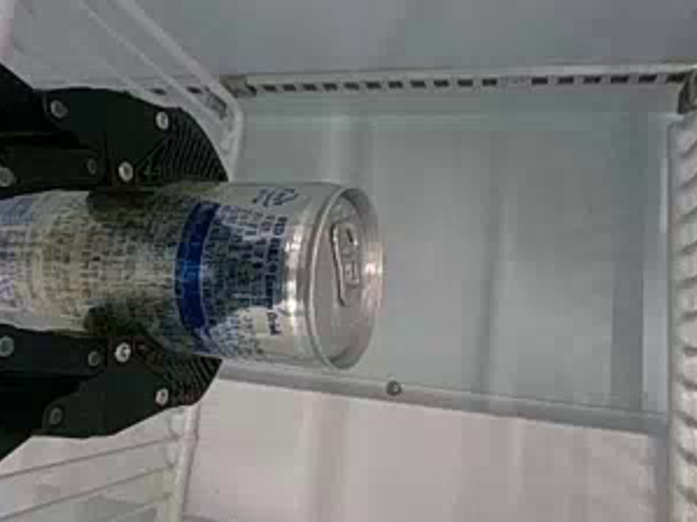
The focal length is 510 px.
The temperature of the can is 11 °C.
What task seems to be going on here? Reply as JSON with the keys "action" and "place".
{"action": "moving a drink can", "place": "a white compartment that looks like the inside of a fridge"}
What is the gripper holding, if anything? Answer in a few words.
A silver-and-blue drink can
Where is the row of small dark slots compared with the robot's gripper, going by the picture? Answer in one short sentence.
The row of dark slots is above and to the right of the gripper in the picture.
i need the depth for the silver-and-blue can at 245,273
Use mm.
Estimated at 131 millimeters.
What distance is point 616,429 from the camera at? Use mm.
It's roughly 259 millimeters from the lens.
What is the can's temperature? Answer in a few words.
11 °C
